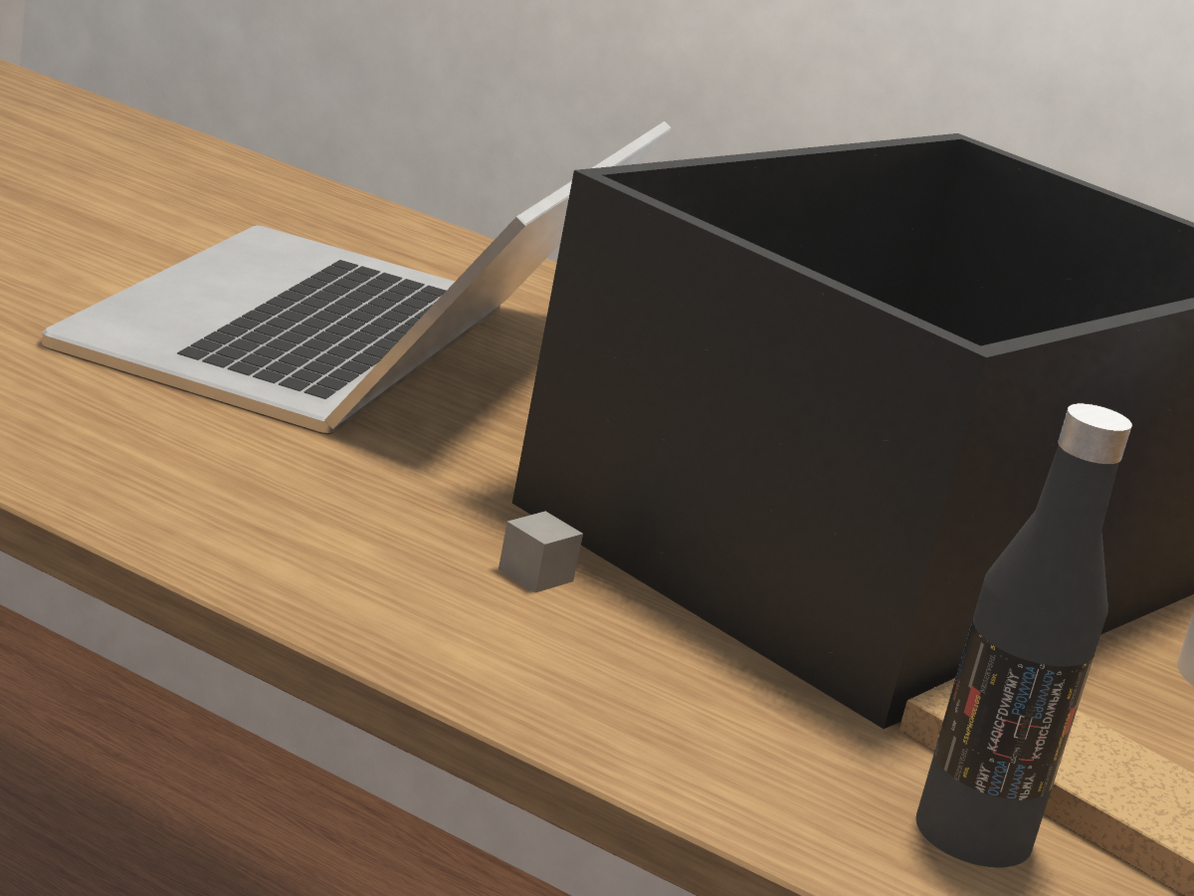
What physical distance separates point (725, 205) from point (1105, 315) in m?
0.30

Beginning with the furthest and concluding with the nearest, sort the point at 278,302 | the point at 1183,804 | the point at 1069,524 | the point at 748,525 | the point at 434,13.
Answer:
the point at 434,13
the point at 278,302
the point at 748,525
the point at 1183,804
the point at 1069,524

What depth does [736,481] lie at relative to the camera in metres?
1.17

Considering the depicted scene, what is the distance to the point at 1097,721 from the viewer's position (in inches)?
46.57

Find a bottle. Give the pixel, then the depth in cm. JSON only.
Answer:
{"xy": [1027, 658], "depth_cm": 97.6}

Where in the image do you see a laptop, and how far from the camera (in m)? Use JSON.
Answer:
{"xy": [307, 316], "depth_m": 1.508}

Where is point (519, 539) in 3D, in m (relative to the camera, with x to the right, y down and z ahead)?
(-0.045, 0.053, 1.201)

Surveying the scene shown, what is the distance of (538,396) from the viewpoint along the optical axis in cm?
127.4

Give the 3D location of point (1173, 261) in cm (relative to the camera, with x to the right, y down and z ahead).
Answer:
(38.7, -12.5, 138.9)

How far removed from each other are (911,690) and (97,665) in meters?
1.75

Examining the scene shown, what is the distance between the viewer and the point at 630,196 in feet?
3.92

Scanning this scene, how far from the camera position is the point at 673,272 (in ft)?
3.87

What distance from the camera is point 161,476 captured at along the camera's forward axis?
4.099 feet

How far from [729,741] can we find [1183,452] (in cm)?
37.4

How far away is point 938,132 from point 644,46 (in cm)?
32.2

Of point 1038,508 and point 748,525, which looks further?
point 748,525

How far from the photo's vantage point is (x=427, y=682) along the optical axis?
108.4 cm

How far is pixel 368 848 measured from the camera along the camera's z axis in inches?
95.16

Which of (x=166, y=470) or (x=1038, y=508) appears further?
(x=166, y=470)
